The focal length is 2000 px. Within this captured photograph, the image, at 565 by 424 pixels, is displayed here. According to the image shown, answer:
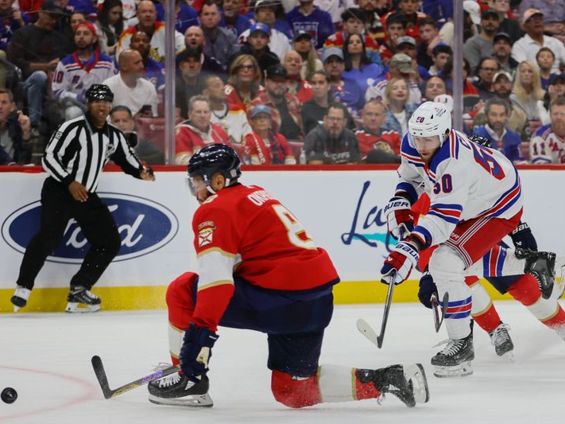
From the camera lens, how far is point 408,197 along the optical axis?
920 centimetres

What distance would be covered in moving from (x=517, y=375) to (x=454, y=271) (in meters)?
0.53

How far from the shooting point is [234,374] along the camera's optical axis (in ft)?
27.9

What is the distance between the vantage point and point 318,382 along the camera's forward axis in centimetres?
681

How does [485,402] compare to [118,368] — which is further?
[118,368]

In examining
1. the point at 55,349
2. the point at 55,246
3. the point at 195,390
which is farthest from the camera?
the point at 55,246

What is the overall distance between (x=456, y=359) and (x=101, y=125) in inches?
191

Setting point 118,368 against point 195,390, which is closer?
point 195,390

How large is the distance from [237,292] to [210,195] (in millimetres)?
364

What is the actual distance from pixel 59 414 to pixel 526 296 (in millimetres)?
3140

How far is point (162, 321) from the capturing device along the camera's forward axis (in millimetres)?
11693

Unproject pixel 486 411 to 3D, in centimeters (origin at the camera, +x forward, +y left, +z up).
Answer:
(695, -71, -69)

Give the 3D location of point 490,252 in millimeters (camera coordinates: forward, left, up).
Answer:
(9111, -950, -185)

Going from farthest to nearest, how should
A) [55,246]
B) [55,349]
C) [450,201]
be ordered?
[55,246] > [55,349] > [450,201]

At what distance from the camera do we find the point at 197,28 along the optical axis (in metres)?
13.3

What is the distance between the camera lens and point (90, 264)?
12.5m

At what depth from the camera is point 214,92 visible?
1334 cm

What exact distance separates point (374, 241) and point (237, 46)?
5.26 feet

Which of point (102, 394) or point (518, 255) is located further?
point (518, 255)

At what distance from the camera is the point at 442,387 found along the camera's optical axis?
7953mm

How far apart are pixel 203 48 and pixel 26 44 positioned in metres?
1.20

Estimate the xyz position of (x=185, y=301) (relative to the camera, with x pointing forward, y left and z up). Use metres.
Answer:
(6.82, 0.33, -0.30)

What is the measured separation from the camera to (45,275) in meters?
12.7
